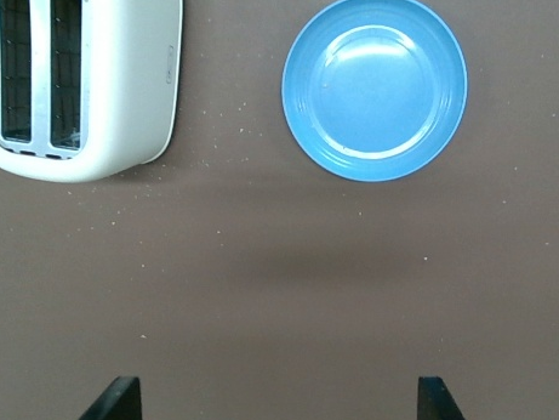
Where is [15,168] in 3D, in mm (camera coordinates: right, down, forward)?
(-225, -36, 415)

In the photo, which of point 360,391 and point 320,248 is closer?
point 320,248

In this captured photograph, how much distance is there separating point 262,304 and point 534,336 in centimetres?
35.3

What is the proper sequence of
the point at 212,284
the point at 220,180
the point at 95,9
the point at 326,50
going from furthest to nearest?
the point at 212,284, the point at 220,180, the point at 326,50, the point at 95,9

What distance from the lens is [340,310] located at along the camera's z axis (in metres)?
0.597

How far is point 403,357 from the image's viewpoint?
1.990 ft

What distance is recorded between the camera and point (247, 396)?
2.115ft

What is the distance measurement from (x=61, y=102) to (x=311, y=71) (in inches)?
9.84

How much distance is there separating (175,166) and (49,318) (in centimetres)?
27.6

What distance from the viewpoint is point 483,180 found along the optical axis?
535 millimetres

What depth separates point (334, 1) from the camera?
50.1cm

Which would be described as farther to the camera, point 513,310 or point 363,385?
point 363,385

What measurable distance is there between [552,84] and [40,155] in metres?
0.522

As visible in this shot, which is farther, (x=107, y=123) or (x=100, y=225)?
(x=100, y=225)

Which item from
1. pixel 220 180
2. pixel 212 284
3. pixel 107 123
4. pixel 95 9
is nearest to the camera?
pixel 95 9

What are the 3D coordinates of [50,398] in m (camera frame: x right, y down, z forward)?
(-0.319, 0.264, 0.675)

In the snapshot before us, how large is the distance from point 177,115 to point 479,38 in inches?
13.71

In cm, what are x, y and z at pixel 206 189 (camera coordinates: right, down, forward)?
(-8.6, -2.4, 57.2)

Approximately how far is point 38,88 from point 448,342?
0.536 metres

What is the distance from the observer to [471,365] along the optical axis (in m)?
0.600

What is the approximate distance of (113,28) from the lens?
377mm

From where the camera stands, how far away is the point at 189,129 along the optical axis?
554 millimetres

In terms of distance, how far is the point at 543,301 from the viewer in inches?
22.33
